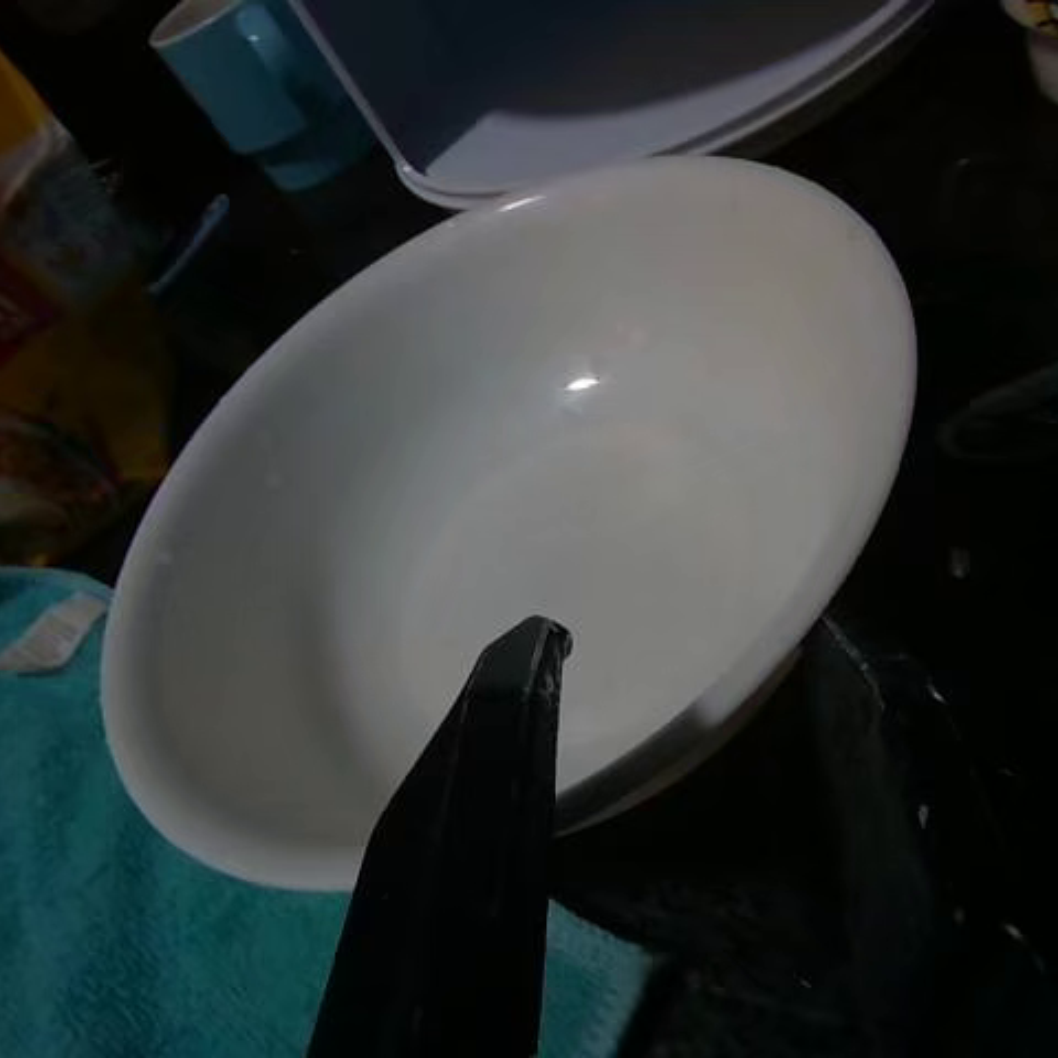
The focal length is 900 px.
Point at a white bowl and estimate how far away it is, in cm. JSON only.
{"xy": [508, 505], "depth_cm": 19.5}
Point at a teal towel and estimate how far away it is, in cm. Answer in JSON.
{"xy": [45, 924], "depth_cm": 18.3}
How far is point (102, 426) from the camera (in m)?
0.290
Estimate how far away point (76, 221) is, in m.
0.276
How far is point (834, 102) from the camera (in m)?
0.263
